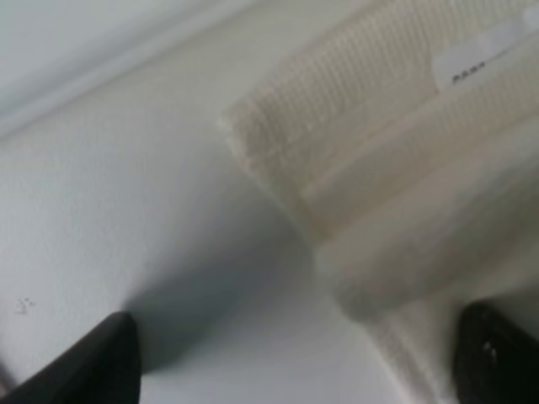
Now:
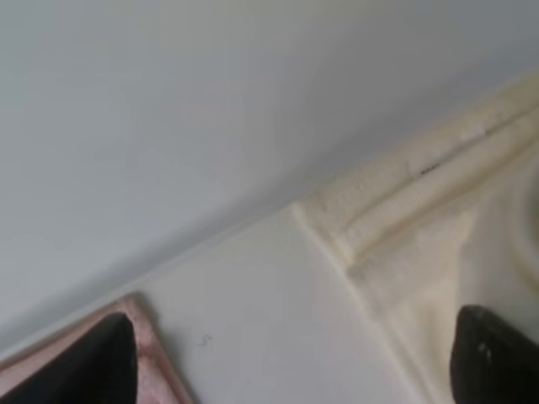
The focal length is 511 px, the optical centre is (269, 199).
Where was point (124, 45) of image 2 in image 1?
out of view
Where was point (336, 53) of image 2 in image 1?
out of view
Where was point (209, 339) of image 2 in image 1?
[28, 306]
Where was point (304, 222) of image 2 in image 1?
[175, 122]
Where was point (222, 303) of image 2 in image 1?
[45, 251]
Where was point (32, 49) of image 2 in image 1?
out of view
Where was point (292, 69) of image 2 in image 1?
out of view
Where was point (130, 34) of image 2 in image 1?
out of view
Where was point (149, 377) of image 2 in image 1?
out of view
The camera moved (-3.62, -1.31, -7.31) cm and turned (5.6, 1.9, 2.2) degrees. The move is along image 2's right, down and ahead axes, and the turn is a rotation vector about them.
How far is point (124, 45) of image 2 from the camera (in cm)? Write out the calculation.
In image 1: out of view, so can't triangulate
Estimated depth ≈ 16.6 cm
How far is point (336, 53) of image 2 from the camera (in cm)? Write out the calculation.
In image 1: out of view, so can't triangulate
Estimated depth ≈ 17.2 cm
